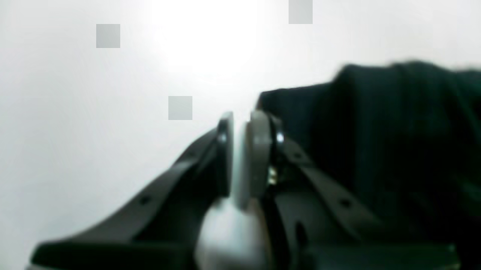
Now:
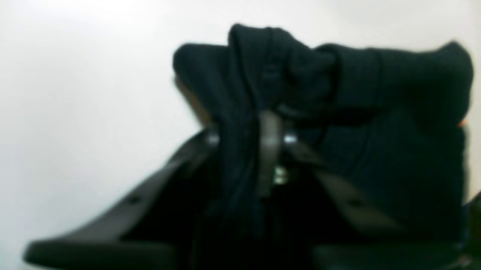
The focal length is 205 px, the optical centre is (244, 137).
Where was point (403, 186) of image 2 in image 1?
out of view
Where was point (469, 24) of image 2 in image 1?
out of view
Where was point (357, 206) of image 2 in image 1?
on the gripper
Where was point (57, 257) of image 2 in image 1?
on the gripper
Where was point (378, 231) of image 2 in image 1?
on the gripper
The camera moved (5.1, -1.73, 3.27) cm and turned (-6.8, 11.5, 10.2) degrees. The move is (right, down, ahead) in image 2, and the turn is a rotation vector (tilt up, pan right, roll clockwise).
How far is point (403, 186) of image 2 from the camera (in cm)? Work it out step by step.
Same point in image 1: out of view, so can't triangulate
Estimated depth ≈ 16.2 cm
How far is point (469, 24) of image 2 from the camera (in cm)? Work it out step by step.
Same point in image 1: out of view, so can't triangulate
Estimated depth ≈ 21.1 cm
